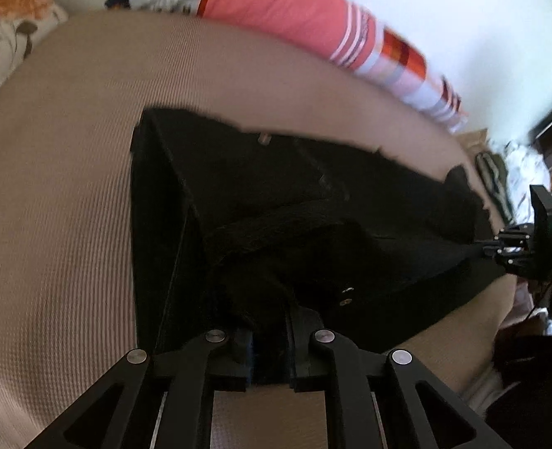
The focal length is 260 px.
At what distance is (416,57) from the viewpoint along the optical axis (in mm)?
463

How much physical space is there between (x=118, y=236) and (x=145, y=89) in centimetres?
17.2

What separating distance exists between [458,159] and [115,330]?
88.6 cm

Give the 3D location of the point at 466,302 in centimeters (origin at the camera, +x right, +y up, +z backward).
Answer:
(30.3, -12.4, -30.6)

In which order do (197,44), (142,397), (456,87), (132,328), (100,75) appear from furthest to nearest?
(456,87) > (197,44) > (100,75) > (132,328) > (142,397)

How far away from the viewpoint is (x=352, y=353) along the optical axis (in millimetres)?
69

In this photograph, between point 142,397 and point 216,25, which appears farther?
point 216,25

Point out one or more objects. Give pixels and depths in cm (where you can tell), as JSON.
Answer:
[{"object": "pink striped pillow", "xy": [287, 10], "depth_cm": 35.7}, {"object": "beige bed", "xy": [39, 229]}]

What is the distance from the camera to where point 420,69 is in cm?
48.1

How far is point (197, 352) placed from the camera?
7.0cm

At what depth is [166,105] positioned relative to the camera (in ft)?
0.738

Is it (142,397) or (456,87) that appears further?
(456,87)

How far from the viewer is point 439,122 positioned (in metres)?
0.696

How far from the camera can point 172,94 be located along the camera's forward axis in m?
0.234

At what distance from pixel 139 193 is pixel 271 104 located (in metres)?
0.208

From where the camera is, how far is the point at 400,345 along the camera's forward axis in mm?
220

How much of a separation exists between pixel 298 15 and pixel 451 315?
57.6 cm

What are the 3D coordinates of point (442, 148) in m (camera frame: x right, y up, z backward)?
(0.465, 0.208, -0.576)
